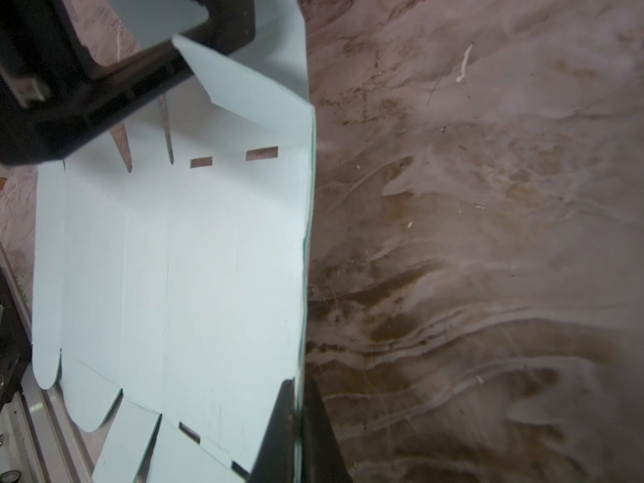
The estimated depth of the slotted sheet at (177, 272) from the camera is 13.8 cm.
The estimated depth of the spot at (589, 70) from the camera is 11.4 cm.
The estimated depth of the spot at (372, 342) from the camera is 12.4 cm.
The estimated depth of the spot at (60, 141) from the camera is 7.3 cm.
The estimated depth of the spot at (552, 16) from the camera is 12.4 cm.
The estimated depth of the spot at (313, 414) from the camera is 7.5 cm.
